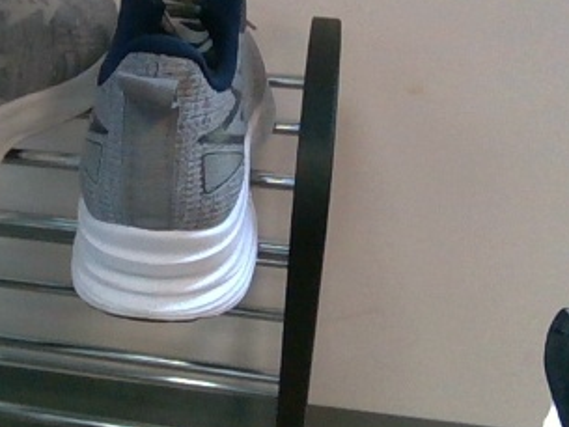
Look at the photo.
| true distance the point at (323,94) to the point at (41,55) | 5 inches |
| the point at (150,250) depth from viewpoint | 13 inches |
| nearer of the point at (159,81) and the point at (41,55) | the point at (159,81) |
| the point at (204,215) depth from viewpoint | 13 inches |
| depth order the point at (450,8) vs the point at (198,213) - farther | the point at (450,8) |
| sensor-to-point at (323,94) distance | 12 inches |
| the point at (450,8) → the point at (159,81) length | 12 inches |
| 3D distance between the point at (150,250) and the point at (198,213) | 1 inch |
